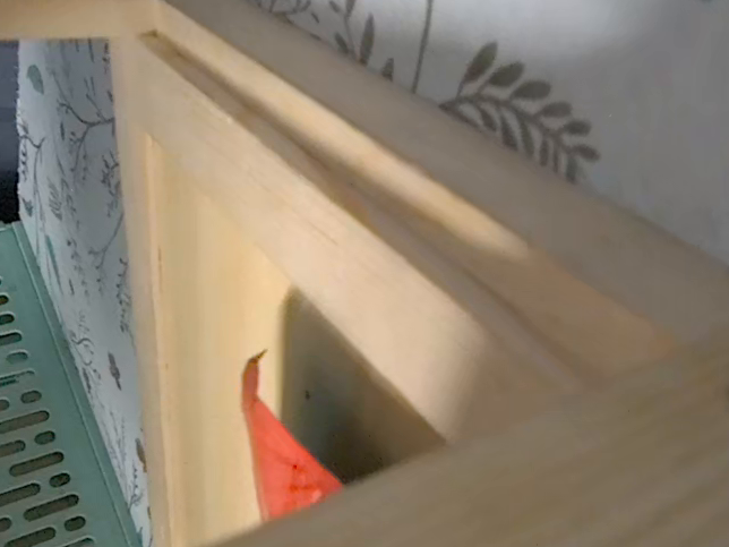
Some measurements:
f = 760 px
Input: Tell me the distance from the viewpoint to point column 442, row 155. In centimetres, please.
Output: 11.2
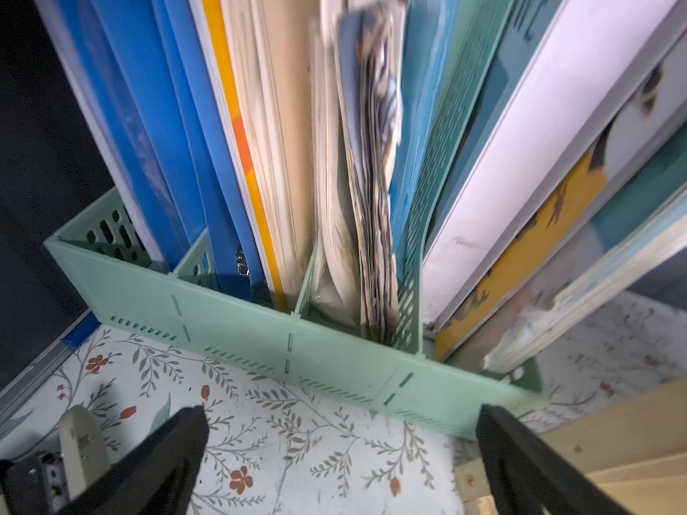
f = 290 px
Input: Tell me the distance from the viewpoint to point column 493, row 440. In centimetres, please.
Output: 8.6
